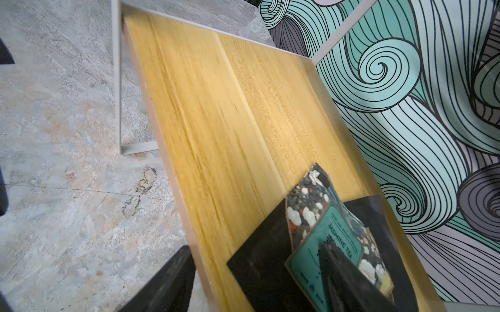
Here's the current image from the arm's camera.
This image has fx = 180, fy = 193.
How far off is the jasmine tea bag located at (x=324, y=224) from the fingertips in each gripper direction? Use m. Right by 0.042 m; up by 0.004 m; forward by 0.016 m
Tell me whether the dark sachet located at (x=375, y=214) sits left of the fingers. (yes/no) No
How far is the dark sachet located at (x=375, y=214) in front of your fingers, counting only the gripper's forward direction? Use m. 0.055 m
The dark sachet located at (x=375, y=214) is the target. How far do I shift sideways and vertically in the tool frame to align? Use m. Right by 0.106 m; down by 0.026 m
